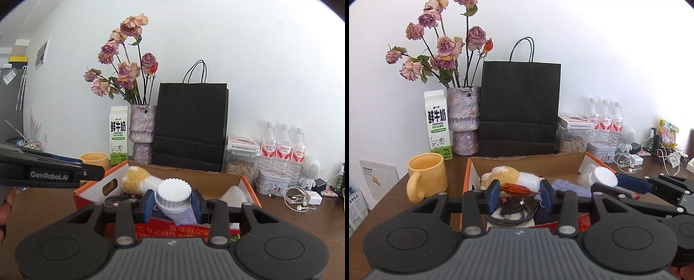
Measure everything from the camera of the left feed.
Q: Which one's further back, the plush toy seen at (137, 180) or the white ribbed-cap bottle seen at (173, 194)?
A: The plush toy.
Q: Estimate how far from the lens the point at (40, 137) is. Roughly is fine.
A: ~1312 millimeters.
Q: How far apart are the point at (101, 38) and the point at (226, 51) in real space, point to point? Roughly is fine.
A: ~805 millimeters.
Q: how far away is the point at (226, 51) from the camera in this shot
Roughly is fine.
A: ~511 millimeters.
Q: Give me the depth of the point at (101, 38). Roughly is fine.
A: ~759 millimeters.
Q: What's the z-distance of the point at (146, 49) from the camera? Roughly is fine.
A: ~639 millimeters.
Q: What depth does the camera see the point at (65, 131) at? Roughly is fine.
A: ~1044 millimeters.
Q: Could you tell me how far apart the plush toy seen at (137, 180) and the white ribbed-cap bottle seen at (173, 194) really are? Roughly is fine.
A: ~199 millimeters.
